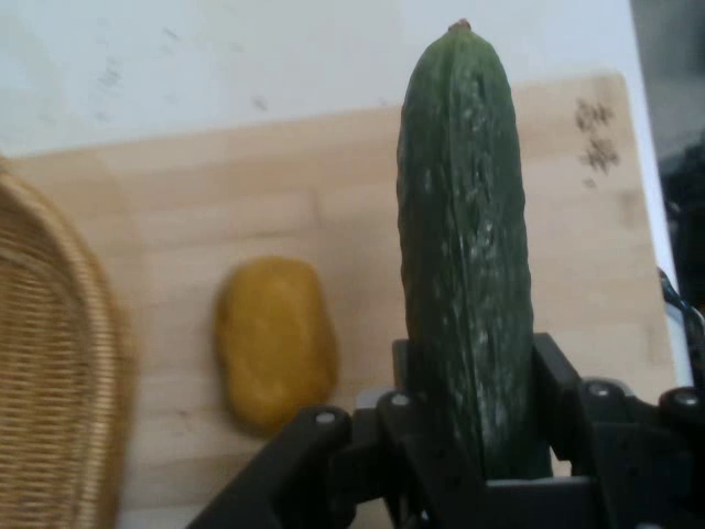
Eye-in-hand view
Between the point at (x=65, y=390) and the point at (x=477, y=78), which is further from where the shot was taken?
point at (x=65, y=390)
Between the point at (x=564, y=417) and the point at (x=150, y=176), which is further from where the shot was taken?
point at (x=150, y=176)
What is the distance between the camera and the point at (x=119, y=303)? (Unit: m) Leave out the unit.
0.382
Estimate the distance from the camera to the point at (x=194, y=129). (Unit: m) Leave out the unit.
0.401
